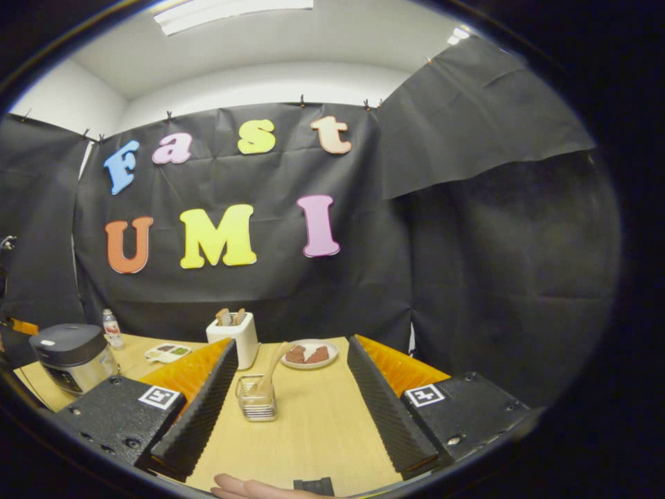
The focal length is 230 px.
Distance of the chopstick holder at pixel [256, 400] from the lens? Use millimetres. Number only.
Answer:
335
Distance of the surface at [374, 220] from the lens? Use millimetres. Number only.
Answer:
1068
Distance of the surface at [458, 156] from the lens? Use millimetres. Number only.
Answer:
683
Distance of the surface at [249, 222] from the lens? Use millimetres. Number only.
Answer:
962
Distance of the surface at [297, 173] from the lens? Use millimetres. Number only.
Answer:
1032
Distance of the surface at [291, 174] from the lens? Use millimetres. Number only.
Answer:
1029
